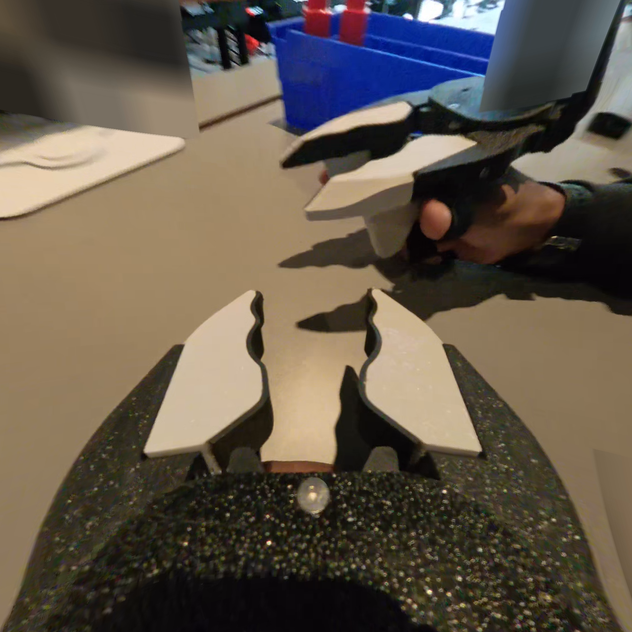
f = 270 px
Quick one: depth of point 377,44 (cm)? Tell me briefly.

Point 377,44 is at a depth of 43.5 cm.

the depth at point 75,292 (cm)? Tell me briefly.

The z-distance from the camera to point 75,292 is 21.2 cm.

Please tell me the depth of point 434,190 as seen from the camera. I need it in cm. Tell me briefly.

In this image, the depth of point 434,190 is roughly 13.8 cm.

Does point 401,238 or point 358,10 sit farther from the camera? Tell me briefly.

Comparing point 401,238 with point 358,10, the object at greater depth is point 358,10.

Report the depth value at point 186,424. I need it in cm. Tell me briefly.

The distance from the camera to point 186,424 is 6.6 cm.

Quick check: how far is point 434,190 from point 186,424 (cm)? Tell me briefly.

From point 434,190 to point 186,424 it is 15.0 cm.

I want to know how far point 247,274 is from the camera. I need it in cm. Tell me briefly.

The depth of point 247,274 is 23.1 cm.

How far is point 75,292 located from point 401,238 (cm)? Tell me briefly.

The direct distance between point 75,292 and point 401,238 works out to 25.2 cm.

